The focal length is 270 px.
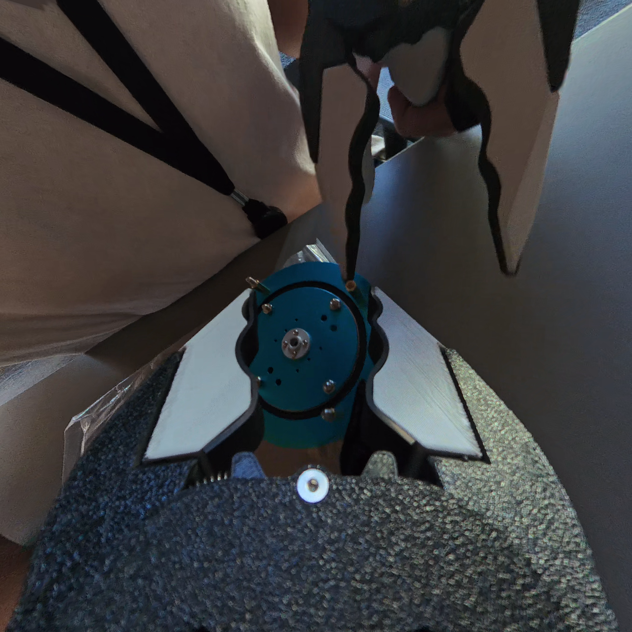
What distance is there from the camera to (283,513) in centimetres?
4.7

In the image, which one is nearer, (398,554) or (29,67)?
(398,554)

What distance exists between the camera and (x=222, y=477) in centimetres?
6.8

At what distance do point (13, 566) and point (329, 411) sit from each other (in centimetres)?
30.8

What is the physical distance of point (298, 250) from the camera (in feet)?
0.757

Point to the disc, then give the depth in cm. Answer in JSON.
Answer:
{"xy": [307, 342], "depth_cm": 16.3}

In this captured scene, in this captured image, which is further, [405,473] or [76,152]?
[76,152]

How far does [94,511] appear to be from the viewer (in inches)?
2.03

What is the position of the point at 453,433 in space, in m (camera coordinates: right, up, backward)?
(0.034, -0.029, -0.065)

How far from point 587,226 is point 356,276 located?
0.133 m

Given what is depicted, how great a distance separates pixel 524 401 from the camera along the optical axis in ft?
0.451

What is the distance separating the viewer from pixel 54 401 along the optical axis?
294 mm

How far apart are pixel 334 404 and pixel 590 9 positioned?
6.283ft

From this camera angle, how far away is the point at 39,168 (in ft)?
0.465

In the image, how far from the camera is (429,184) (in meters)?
0.201

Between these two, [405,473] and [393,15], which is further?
[393,15]

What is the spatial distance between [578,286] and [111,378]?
0.382 metres

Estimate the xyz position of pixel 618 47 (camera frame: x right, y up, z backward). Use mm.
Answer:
(203, 180, -178)
